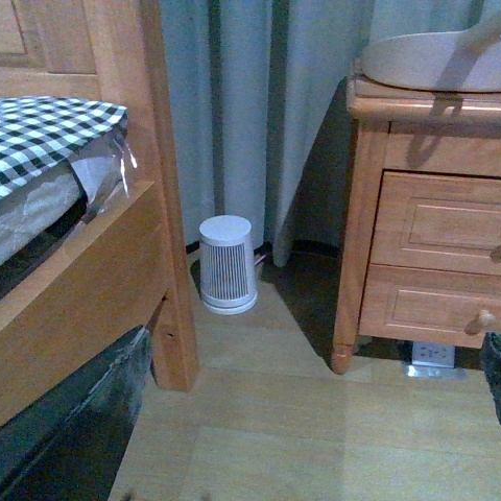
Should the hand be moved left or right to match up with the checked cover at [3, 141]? Confirmed: left.
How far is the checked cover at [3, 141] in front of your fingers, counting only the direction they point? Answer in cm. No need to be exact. About 25 centimetres, forward only.
